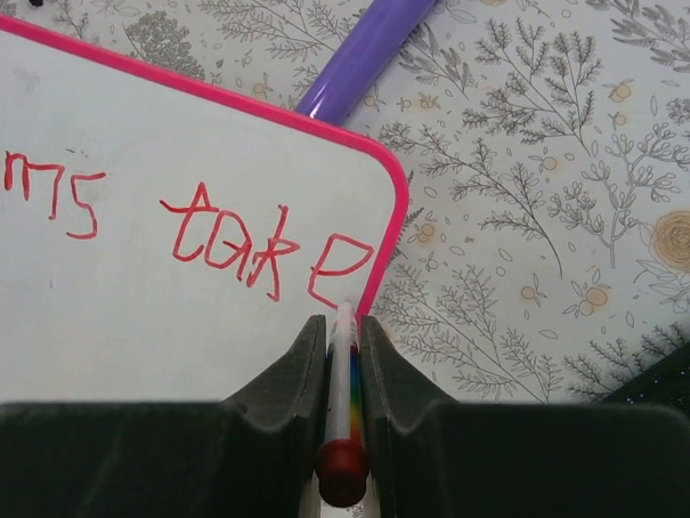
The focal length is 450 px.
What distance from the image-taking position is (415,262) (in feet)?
1.01

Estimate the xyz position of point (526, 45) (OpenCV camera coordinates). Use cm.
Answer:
(12.9, -15.2, 31.7)

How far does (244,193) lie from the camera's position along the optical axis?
198 mm

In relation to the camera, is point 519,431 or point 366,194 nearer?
point 519,431

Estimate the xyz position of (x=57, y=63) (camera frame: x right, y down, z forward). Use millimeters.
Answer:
(-120, -82, 188)

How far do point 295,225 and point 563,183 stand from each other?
19.9 cm

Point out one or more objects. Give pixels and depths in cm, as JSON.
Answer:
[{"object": "marker", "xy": [347, 382], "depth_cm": 10.6}]

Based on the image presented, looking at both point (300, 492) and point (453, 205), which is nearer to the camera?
point (300, 492)

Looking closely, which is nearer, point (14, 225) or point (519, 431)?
point (519, 431)

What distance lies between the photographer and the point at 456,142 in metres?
0.32

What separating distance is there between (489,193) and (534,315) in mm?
87

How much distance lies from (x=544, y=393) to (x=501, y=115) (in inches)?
7.45

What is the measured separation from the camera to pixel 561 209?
29.7 centimetres

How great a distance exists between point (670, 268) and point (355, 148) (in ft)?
0.75

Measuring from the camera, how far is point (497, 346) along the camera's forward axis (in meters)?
0.29

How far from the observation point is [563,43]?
1.026ft

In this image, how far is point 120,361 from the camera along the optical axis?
238 millimetres

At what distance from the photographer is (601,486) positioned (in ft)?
0.10
